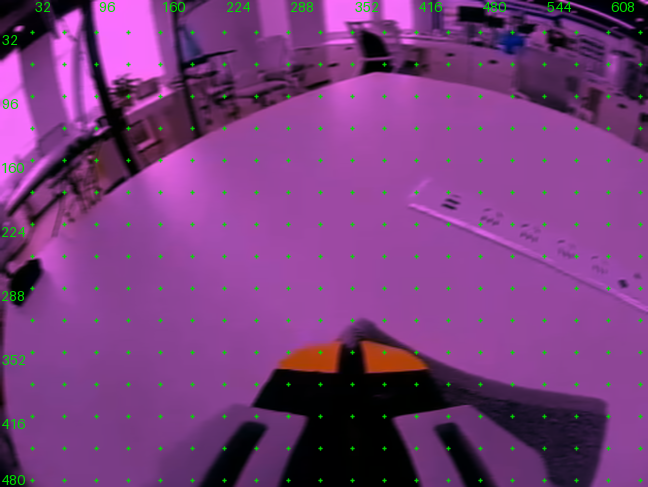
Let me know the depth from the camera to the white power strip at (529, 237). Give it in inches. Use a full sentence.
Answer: Seen from the camera, the white power strip at (529, 237) lies at a depth of 7.6in.
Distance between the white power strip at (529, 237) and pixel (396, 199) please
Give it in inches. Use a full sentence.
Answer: A straight line from the white power strip at (529, 237) to pixel (396, 199) would be 5.4in long.
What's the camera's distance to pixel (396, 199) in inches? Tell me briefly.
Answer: Pixel (396, 199) has a depth from the camera of 10.1in.
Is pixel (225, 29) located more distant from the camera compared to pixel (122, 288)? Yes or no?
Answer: Yes.
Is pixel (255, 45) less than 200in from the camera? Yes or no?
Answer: Yes.
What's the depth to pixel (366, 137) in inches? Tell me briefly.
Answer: The distance between the lens and pixel (366, 137) is 14.5in.
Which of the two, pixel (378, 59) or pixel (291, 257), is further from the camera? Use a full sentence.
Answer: Measured from the camera, the farther of pixel (378, 59) and pixel (291, 257) is pixel (378, 59).
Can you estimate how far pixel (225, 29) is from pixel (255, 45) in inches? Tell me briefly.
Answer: Pixel (255, 45) and pixel (225, 29) are 24.8in apart.
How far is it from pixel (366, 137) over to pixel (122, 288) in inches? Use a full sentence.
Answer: The vector from pixel (366, 137) to pixel (122, 288) has a length of 14.5in.
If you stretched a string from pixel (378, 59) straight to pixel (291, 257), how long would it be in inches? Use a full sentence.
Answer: In the real scene, pixel (378, 59) and pixel (291, 257) are separated by 83.8in, point to point.
